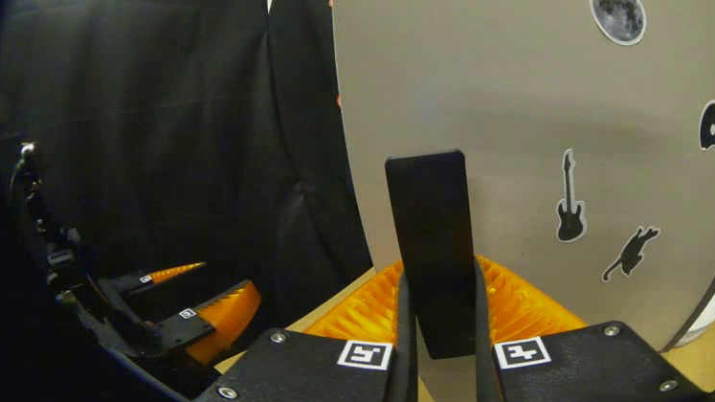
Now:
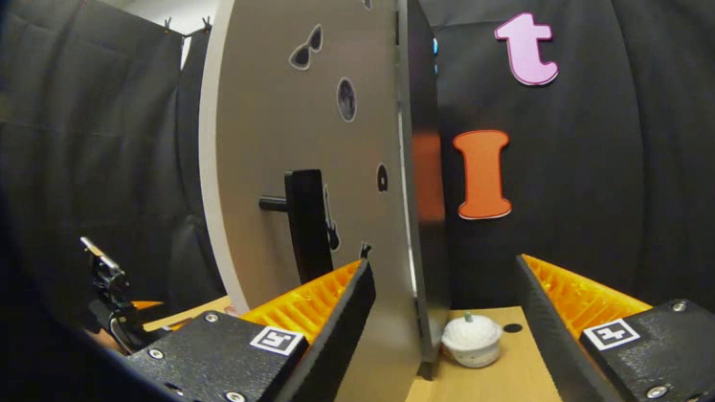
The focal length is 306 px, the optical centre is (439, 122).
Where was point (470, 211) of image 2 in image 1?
hidden
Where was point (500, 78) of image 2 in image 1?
hidden
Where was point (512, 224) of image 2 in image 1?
hidden
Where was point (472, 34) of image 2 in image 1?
out of view
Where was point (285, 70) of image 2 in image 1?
moved
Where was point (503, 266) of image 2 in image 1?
hidden
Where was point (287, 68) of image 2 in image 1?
moved
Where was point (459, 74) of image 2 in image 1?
hidden
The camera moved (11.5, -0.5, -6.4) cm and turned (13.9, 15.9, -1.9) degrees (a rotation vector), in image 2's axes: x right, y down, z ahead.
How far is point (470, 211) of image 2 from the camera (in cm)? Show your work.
Same point in image 1: hidden, so can't triangulate
Depth by eye ≈ 38.7 cm
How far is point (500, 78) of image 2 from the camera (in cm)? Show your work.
Same point in image 1: hidden, so can't triangulate
Depth by eye ≈ 40.0 cm
